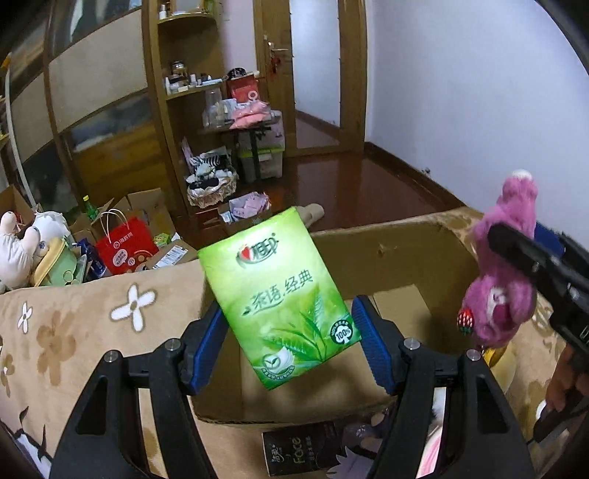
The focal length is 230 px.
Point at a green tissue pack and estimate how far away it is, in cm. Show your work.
Location: (280, 302)
Opposite edges: (228, 323), (330, 274)
Apparent size = sqrt((330 - 228)**2 + (323 - 274)**2) = 113 px
Actual size ~ 5.0 cm
Distance = focal length * actual size / apparent size = 230 * 5.0 / 113 = 10.2 cm
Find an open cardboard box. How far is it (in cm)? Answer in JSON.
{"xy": [387, 228], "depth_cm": 20.9}
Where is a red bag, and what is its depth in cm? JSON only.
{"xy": [125, 243], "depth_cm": 69.4}
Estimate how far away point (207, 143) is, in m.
1.217
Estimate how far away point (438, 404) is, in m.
0.129
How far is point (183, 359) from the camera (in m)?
0.067
